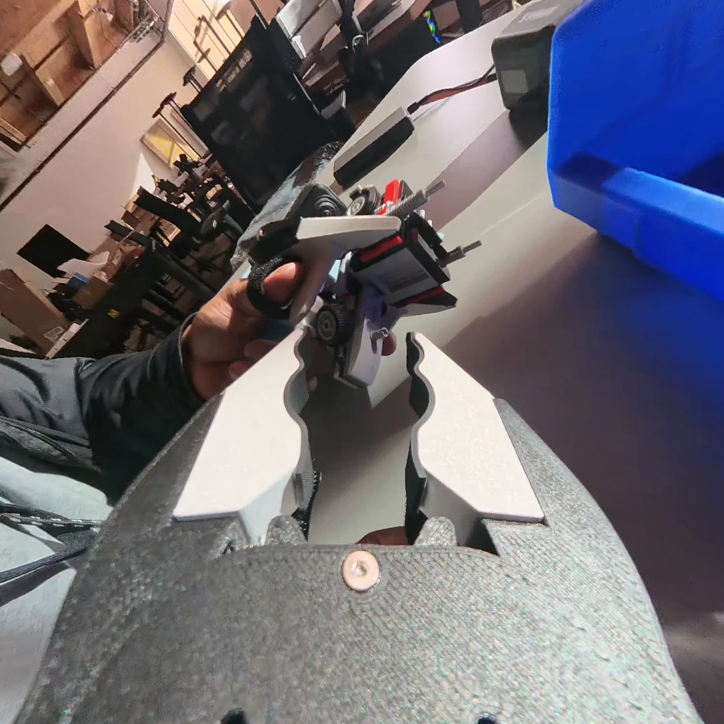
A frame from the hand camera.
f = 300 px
the point at [660, 584] z distance from camera = 0.10 m
distance from camera to the point at [40, 85] = 4.42 m
how much farther the point at [120, 152] is than the point at [714, 221] = 4.74 m
farther target (the point at [448, 198], the point at [224, 28]) = the point at [224, 28]
sensor-to-point at [202, 203] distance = 3.41 m
